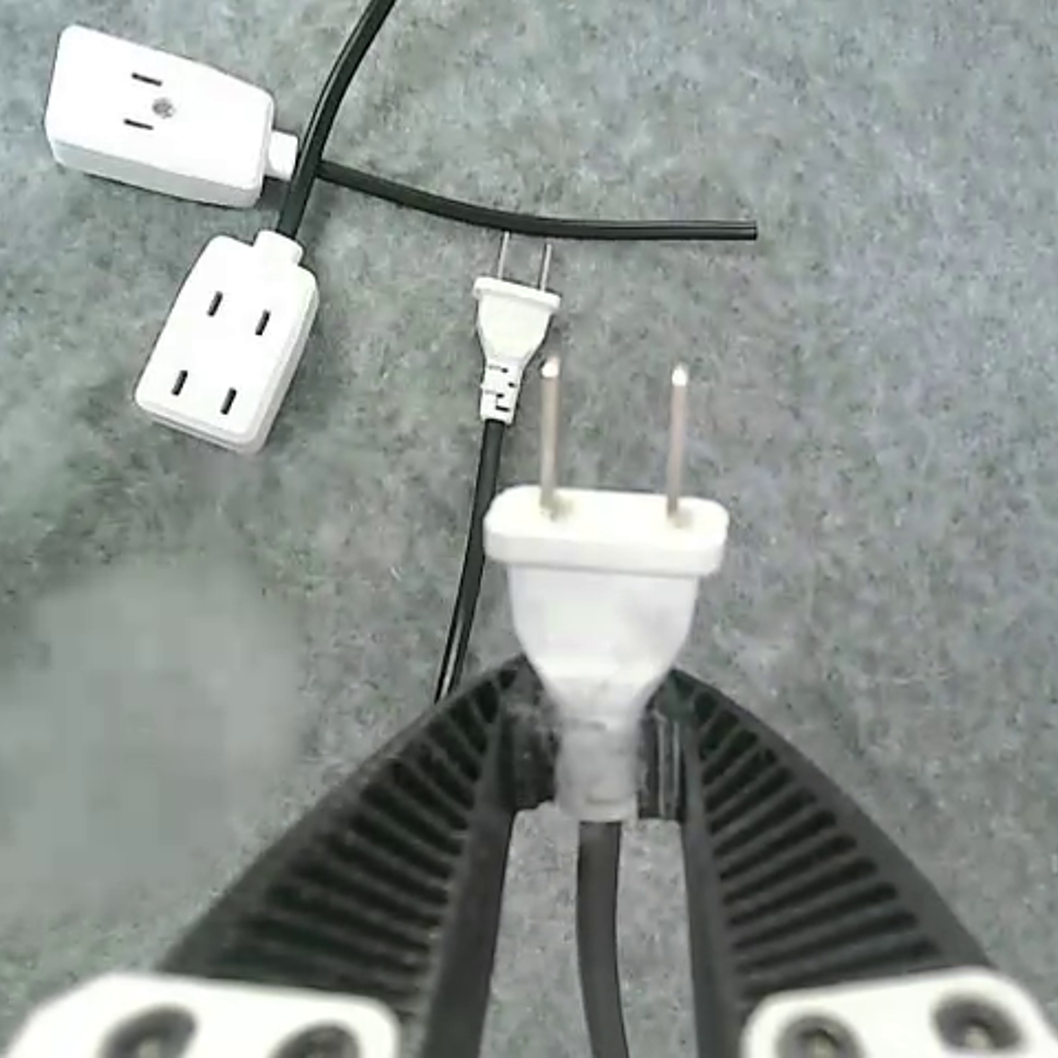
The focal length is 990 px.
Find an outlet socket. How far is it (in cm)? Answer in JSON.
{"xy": [223, 342], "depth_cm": 24.7}
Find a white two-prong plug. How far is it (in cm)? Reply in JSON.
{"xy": [600, 563], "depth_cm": 11.4}
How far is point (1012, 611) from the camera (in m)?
0.319
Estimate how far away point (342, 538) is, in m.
0.268
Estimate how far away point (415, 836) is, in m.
0.096
